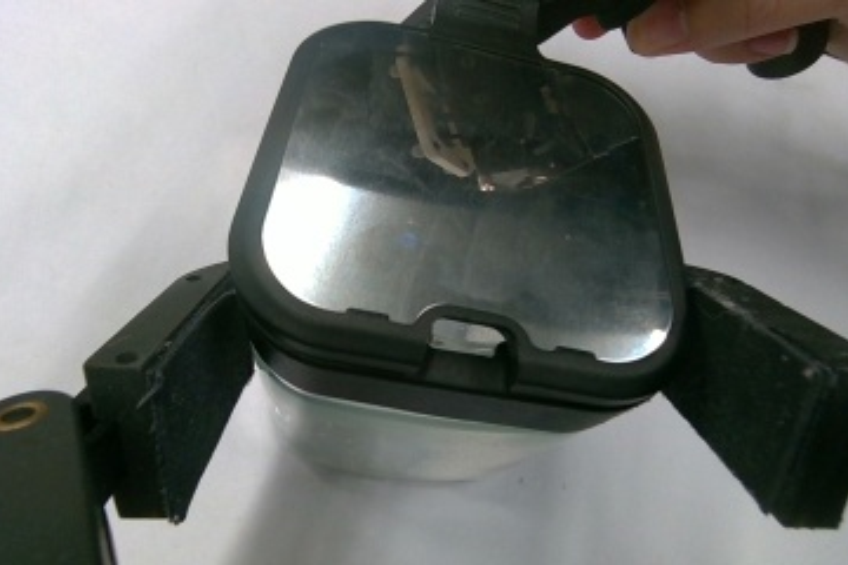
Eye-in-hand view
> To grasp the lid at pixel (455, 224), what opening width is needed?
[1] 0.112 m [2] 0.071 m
[2] 0.071 m
